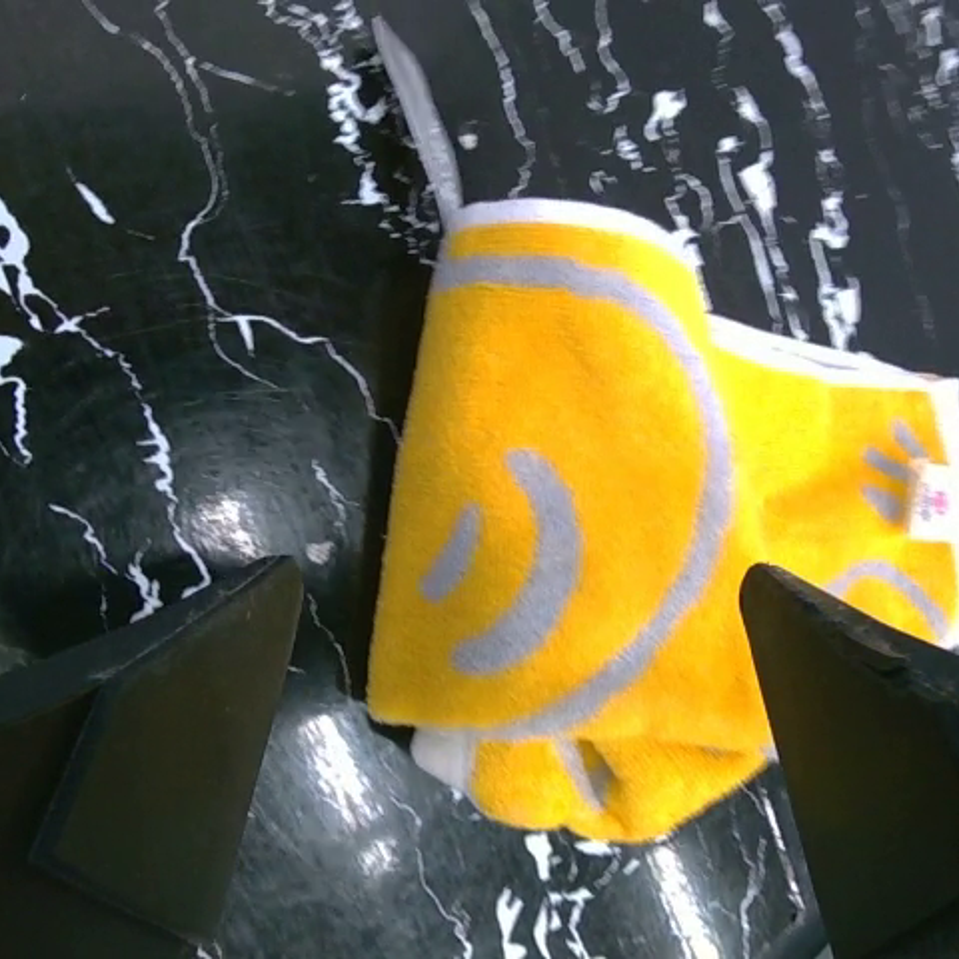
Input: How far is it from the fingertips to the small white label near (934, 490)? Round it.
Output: 23 centimeters
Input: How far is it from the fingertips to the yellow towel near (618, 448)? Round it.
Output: 5 centimeters
